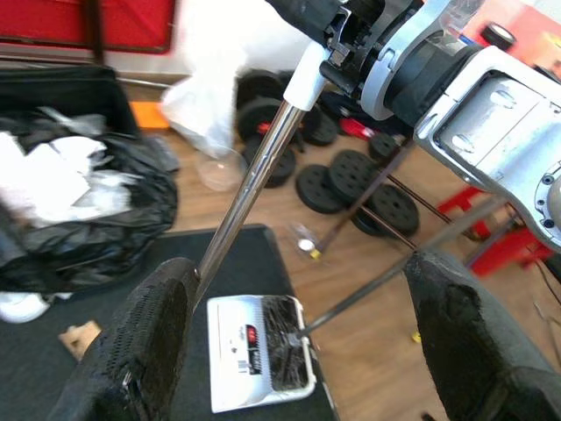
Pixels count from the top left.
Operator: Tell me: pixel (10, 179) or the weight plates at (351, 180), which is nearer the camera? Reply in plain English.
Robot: Pretty sure it's pixel (10, 179).
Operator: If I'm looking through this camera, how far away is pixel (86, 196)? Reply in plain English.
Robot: Close to 72.5 centimetres.
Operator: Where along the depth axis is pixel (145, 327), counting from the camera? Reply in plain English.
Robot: Maybe 6.9 centimetres.
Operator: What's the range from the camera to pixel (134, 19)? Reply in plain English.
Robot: Roughly 93.7 centimetres from the viewpoint.
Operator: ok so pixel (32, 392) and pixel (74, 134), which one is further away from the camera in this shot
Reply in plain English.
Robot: Pixel (74, 134), I'd say.
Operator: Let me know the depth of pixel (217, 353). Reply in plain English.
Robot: Around 78.6 centimetres.
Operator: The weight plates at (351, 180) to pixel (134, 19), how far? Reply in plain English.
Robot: My estimate is 78.3 centimetres.
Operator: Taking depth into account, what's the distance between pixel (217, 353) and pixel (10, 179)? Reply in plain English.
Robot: approx 55.0 centimetres
